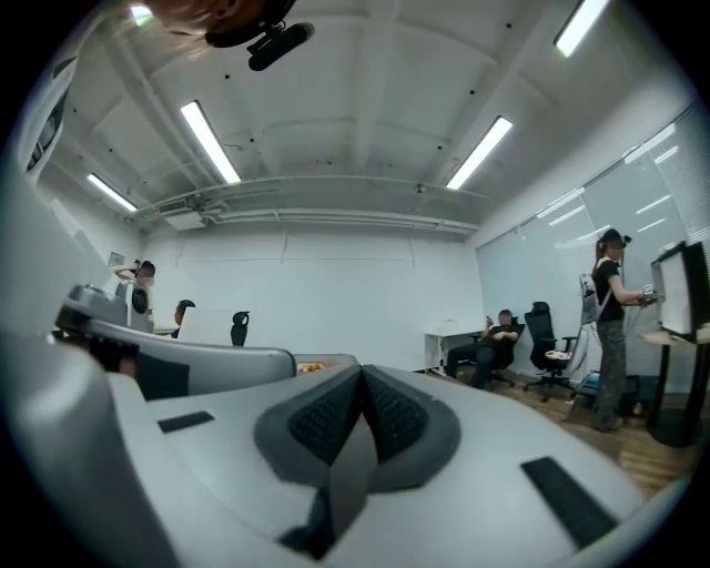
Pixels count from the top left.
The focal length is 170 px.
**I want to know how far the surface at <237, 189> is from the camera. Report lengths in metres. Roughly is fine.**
2.4

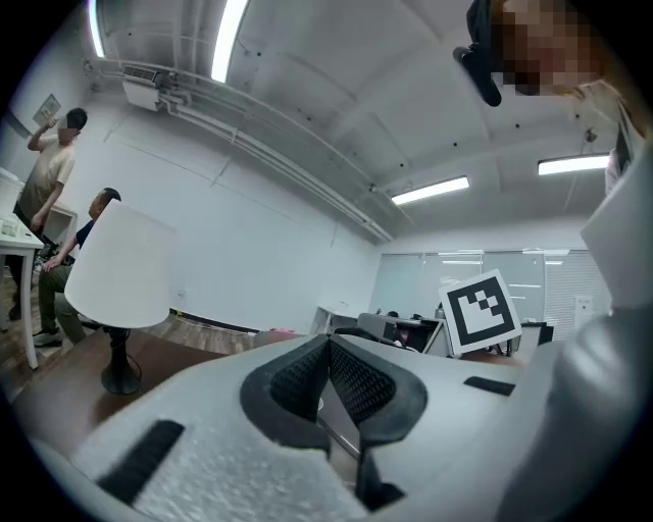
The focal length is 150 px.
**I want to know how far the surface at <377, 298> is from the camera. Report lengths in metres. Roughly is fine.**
3.5

